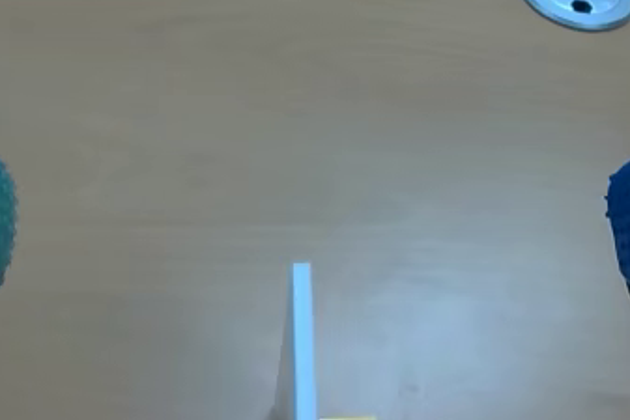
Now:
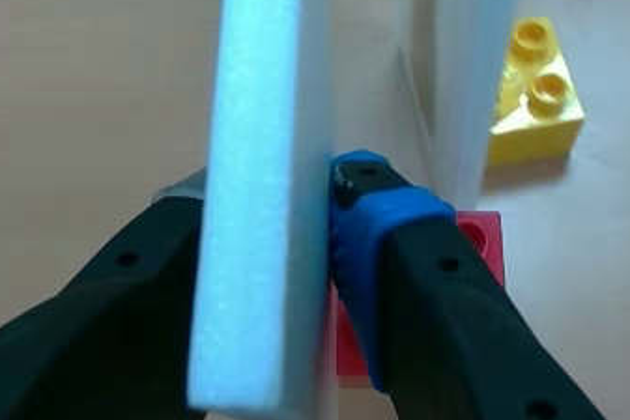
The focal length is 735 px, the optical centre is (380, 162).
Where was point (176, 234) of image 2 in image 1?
on the gripper
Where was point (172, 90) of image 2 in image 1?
[96, 409]
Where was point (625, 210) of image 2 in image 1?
out of view
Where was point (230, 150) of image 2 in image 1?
out of view
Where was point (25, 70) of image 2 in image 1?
out of view
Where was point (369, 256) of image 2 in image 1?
out of view
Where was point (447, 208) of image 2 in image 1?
out of view
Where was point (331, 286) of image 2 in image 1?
out of view
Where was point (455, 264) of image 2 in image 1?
out of view
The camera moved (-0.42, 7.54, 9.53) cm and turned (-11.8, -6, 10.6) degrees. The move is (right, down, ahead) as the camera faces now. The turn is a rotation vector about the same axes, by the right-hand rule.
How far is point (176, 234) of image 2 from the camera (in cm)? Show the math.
Same point in image 1: it moves with the camera, so can't triangulate
Depth ≈ 9.9 cm
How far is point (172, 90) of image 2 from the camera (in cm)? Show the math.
Same point in image 1: (96, 409)
Lens distortion: small
Corrected for the turn = (96, 409) rotated by (11.8, 6, -10.6) degrees = (225, 282)
Disparity in y = 282 − 90 = 192 px
Pixels from centre = 282 − 162 = 120 px
Depth = (focal length × move down − pixels from centre × move ahead) / disparity = (735 × 7.54 − 120 × 9.53) / 192 = (5541.9 − 1143.6) / 192 = 4398.3 / 192 = 22.9 cm
